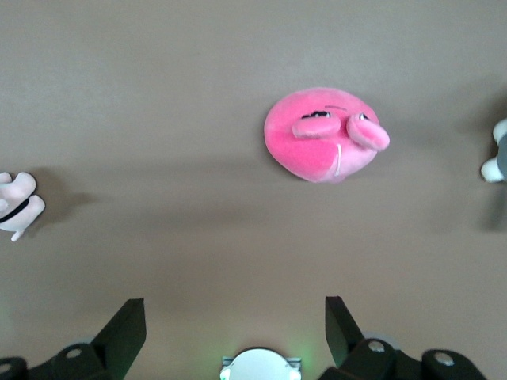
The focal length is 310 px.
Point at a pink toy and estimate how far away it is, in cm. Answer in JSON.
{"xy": [322, 132], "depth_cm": 40.6}
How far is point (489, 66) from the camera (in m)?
0.521
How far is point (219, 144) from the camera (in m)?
0.594
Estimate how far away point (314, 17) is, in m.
0.525
